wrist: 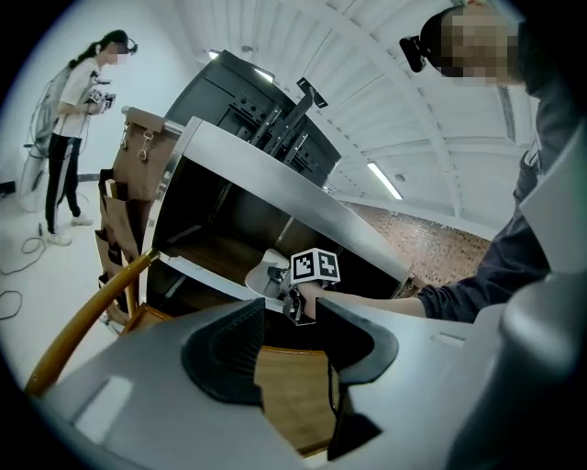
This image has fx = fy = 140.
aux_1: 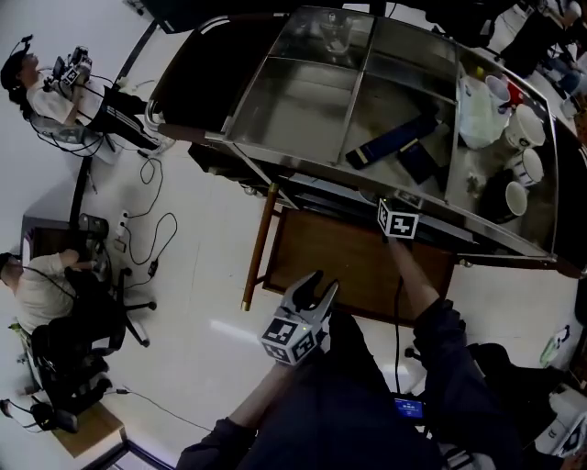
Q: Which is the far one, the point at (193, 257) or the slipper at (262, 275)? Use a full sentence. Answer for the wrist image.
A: Depth comparison of the point at (193, 257) and the slipper at (262, 275): the farther is the slipper at (262, 275).
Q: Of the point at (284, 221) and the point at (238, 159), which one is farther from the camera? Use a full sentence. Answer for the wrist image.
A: Seen from the camera, of the point at (238, 159) and the point at (284, 221) the further one is the point at (284, 221).
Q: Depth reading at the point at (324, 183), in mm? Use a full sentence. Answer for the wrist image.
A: Measured from the camera, the point at (324, 183) is 1115 mm away.
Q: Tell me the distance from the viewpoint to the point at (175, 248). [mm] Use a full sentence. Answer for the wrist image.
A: The point at (175, 248) sits 306 mm from the camera.
